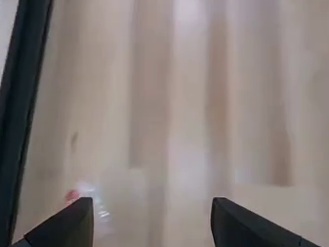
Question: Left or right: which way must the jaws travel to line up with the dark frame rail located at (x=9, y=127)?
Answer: left

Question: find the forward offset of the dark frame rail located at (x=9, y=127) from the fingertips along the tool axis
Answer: 11.1 centimetres

